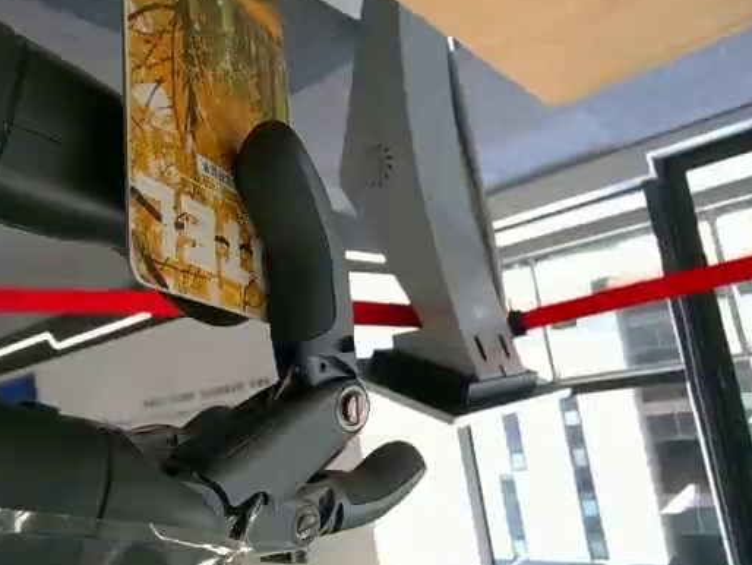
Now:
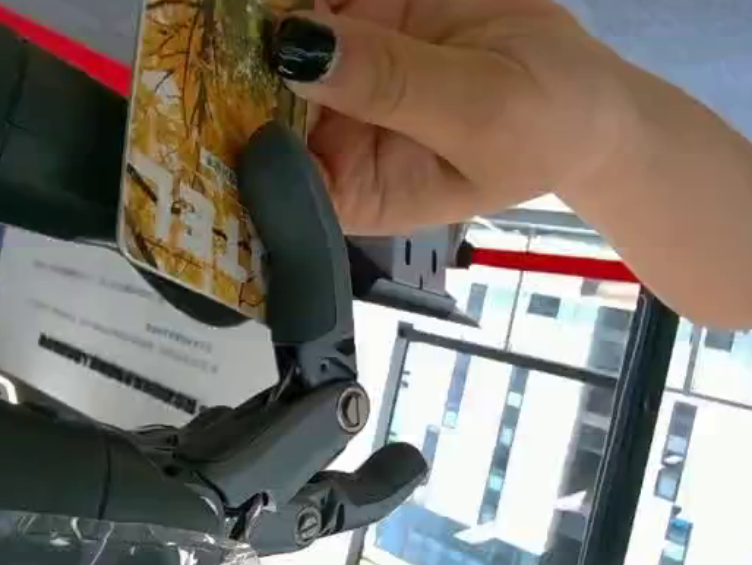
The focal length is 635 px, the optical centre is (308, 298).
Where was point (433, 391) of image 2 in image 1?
[493, 442]
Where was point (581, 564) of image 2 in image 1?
[715, 559]
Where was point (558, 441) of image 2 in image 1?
[633, 448]
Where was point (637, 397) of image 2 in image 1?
[691, 374]
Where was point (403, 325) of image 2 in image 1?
hidden
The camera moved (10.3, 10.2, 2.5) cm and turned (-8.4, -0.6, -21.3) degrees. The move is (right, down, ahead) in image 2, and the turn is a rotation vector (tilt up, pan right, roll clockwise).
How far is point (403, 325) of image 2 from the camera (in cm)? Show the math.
Match in image 1: hidden, so can't triangulate
Estimated depth ≈ 398.8 cm
